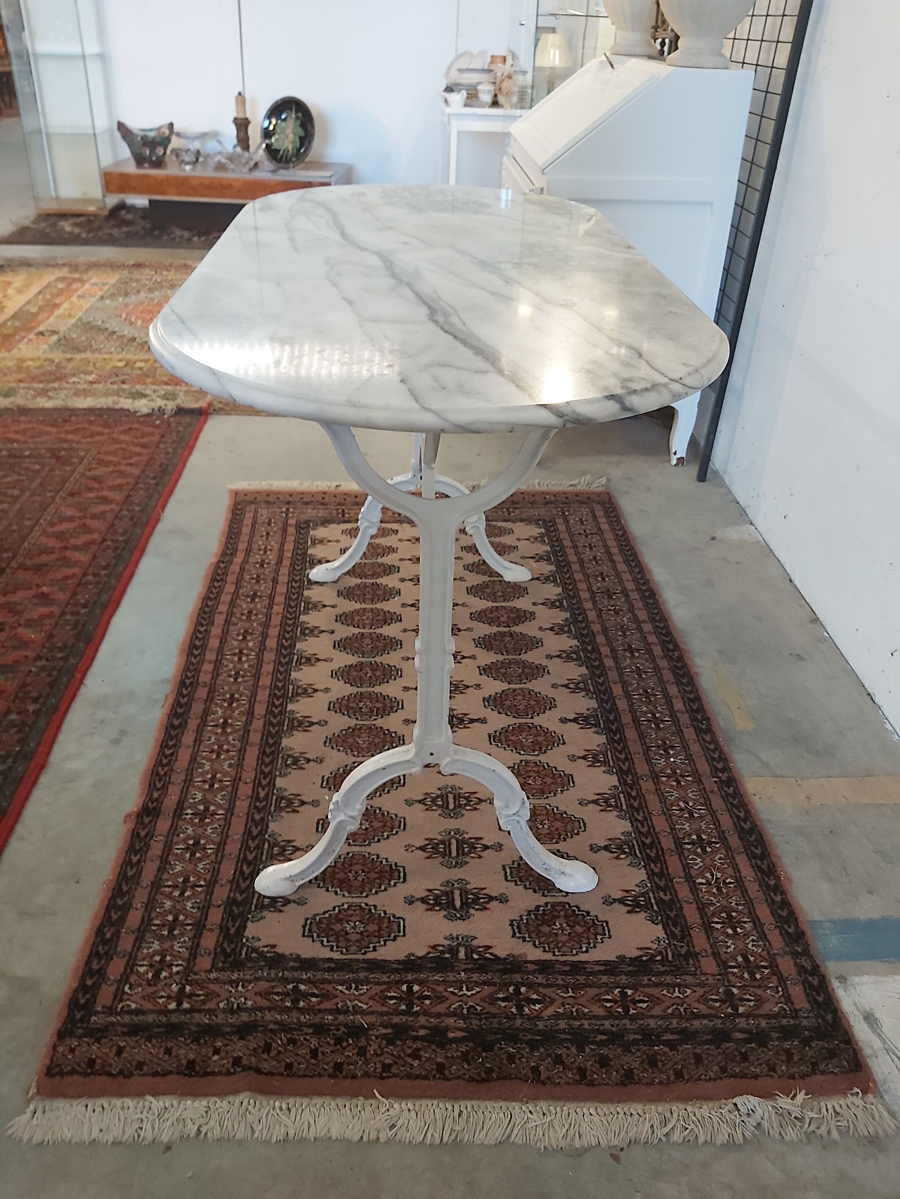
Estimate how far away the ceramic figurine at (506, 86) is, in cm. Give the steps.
Opposite edges: (504, 69), (504, 109)
Actual size ~ 20.1 cm
Apparent size = 109 - 69 = 40 px
Focal length ~ 900 px
Depth = focal length * actual size / apparent size = 900 * 20.1 / 40 = 452.2 cm
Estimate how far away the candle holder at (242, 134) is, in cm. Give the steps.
Opposite edges: (241, 113), (247, 152)
Actual size ~ 21.4 cm
Apparent size = sqrt((247 - 241)**2 + (152 - 113)**2) = 39 px
Depth = focal length * actual size / apparent size = 900 * 21.4 / 39 = 493.8 cm
